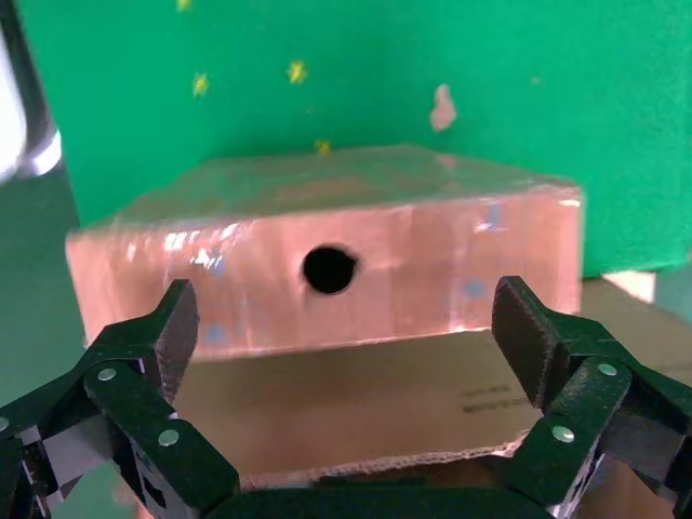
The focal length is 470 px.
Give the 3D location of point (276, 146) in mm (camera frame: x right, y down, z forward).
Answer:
(-58, -93, 387)

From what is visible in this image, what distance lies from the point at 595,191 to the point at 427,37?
191 millimetres

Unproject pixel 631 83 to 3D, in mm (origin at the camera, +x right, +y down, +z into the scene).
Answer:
(224, -138, 384)

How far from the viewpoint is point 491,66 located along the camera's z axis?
0.38 meters

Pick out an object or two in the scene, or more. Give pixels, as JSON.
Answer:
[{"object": "box", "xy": [320, 226]}]

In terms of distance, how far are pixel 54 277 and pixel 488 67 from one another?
41.7 centimetres

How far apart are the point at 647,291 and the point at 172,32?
46.4 cm

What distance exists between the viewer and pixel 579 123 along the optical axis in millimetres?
392

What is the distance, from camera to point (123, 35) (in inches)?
13.97

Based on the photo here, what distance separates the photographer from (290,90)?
1.223ft

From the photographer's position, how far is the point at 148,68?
1.191 feet

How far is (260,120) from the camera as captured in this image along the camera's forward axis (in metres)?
0.38

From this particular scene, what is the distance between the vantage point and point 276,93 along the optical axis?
373 mm

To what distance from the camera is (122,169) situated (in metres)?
0.39

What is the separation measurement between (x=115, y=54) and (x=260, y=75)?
4.51 inches
